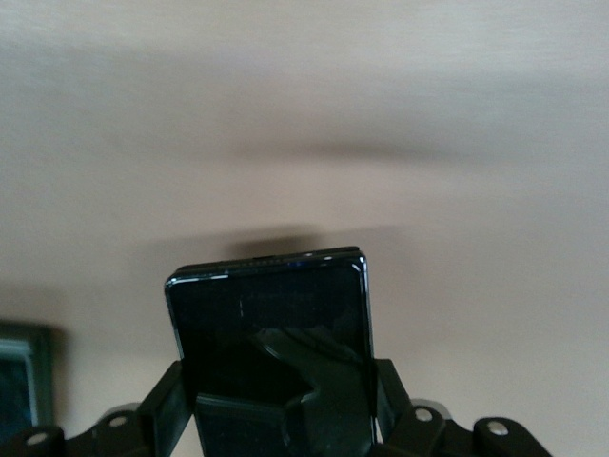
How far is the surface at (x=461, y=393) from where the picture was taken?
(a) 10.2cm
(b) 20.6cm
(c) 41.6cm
(b) 20.6cm
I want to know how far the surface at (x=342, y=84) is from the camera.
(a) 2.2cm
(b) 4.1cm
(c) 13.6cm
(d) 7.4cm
(c) 13.6cm
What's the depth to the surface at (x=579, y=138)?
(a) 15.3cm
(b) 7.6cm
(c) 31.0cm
(a) 15.3cm
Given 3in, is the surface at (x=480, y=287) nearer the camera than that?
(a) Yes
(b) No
(b) No
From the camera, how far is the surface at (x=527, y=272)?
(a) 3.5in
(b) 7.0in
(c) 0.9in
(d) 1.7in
(b) 7.0in
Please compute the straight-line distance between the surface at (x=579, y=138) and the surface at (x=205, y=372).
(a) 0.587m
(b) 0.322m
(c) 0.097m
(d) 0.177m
(d) 0.177m
